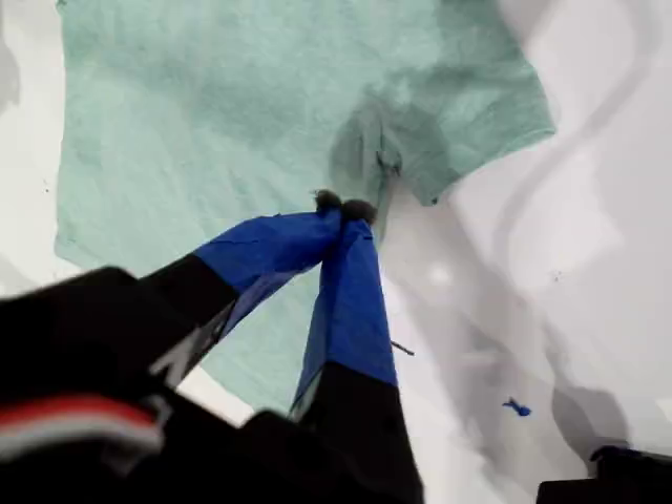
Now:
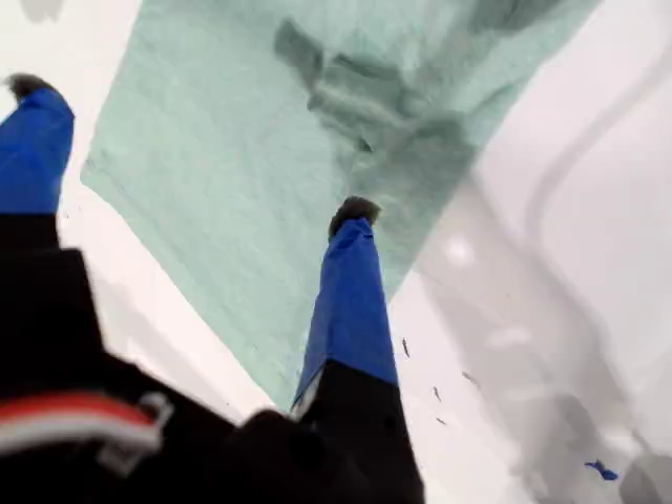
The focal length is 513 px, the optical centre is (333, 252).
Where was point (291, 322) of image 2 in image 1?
[246, 324]
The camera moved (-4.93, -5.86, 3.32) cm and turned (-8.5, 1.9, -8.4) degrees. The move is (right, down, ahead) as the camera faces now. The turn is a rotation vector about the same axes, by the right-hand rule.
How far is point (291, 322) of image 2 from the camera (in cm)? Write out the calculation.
Match in image 1: (246, 324)
Lens distortion: small
Corrected for the turn = (246, 324) rotated by (8.5, -1.9, 8.4) degrees = (225, 233)
Disparity in y = 233 - 322 = -89 px
Pixels from centre = 233 - 252 = -19 px
Depth = (focal length × move down - pixels from centre × move ahead) / disparity = (513 × (-5.86) - (-19) × 3.32) / (-89) = (-3006.18 - (-63.08)) / (-89) = -2943.1 / (-89) = 33.1 cm
